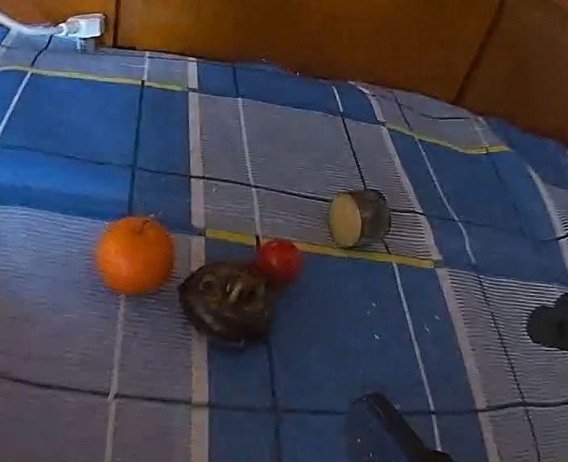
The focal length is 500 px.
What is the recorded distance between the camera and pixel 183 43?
45.2 centimetres

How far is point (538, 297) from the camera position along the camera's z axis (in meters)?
0.367

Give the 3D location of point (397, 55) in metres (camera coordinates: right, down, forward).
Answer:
(0.131, -0.184, 0.505)

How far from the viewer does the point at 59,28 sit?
364 mm

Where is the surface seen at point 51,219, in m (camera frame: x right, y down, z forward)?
(-0.130, -0.007, 0.256)

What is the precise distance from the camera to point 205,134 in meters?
0.359

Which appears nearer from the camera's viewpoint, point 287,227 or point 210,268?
point 210,268

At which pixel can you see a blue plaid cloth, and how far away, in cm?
[63,317], 22.0 cm

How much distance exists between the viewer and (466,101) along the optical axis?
563 mm

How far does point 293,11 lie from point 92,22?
0.621ft

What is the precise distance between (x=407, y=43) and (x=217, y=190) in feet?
1.003

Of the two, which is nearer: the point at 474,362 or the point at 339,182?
the point at 474,362

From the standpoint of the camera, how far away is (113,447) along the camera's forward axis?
0.187m

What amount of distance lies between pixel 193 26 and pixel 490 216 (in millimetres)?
322

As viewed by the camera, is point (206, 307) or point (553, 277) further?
point (553, 277)

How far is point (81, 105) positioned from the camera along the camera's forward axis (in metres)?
0.336

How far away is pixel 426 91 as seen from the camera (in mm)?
544

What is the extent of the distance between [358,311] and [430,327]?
5.3cm
